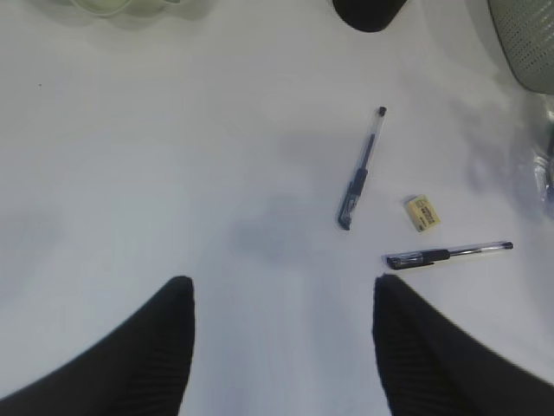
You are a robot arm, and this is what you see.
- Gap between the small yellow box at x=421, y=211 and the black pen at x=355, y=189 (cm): 4.8
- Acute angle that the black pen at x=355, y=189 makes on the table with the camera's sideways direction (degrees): 68
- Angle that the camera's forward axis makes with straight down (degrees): 24
